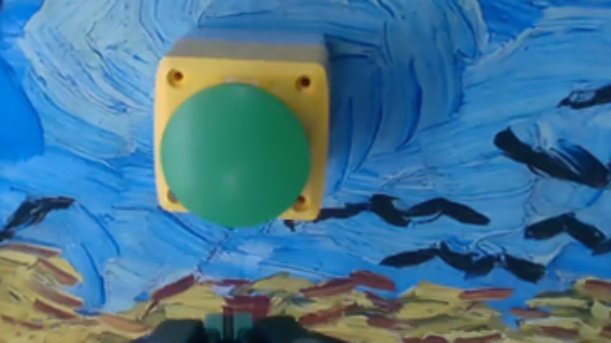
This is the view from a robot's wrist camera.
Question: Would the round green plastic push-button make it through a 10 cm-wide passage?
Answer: yep

